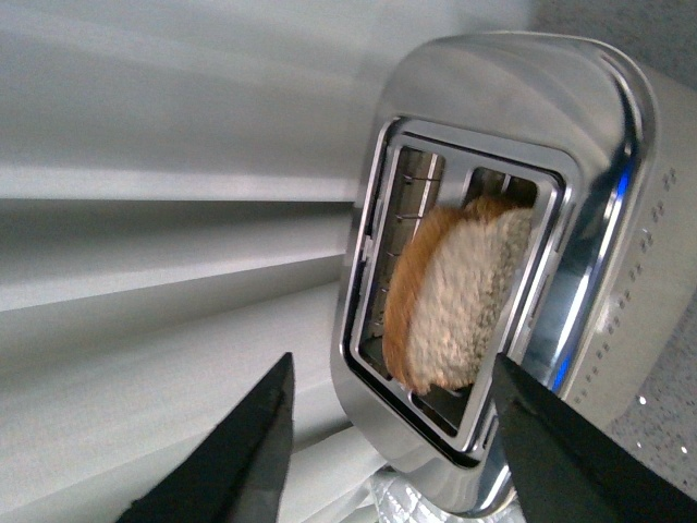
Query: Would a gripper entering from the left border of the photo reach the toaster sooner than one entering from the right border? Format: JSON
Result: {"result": "no"}
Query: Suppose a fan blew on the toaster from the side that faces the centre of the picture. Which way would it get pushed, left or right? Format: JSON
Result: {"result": "right"}
